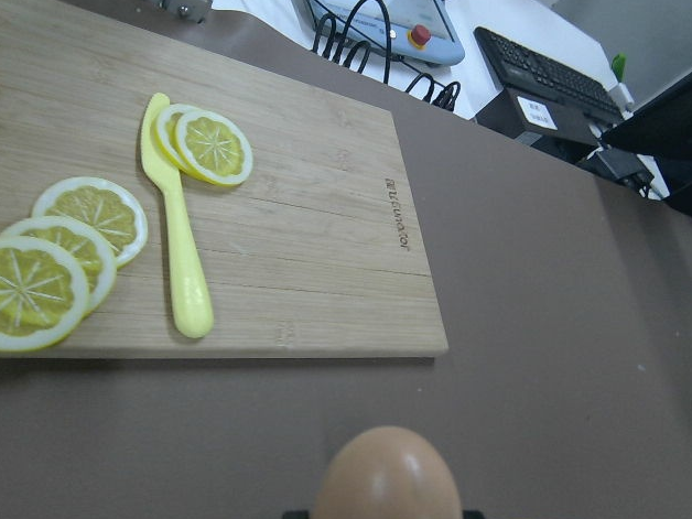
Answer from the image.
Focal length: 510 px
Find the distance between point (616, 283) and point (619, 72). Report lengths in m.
0.985m.
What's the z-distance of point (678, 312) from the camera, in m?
0.709m.
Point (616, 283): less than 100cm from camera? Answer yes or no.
Yes.
